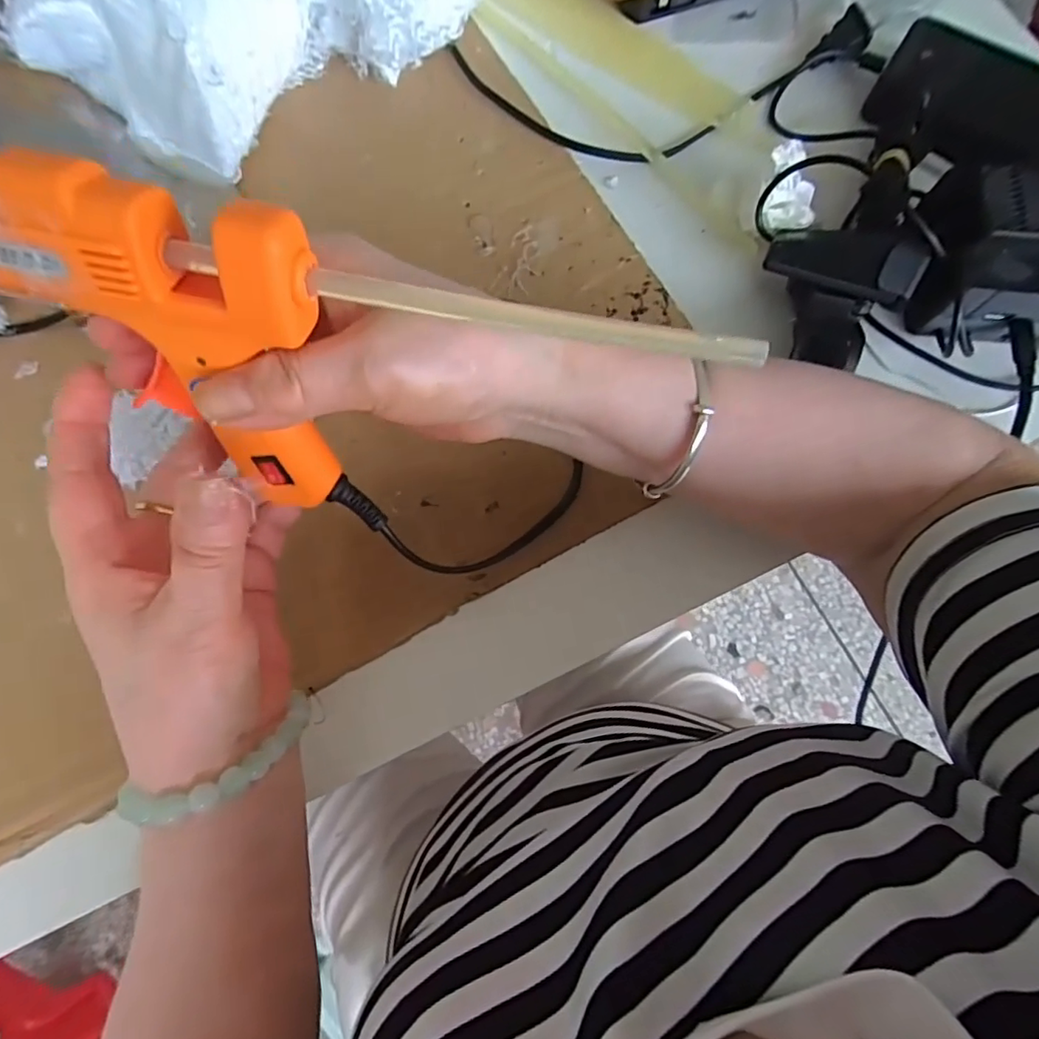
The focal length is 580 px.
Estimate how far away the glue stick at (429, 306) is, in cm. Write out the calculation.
Edge pixels: (165, 257), (768, 360)
Physical size: about 17.0 cm
Size in pixels = sqrt((768 - 165)^2 + (360 - 257)^2) = 612 px
Distance = focal length * physical size / size in pixels = 580 * 17.0 / 612 = 16.1 cm
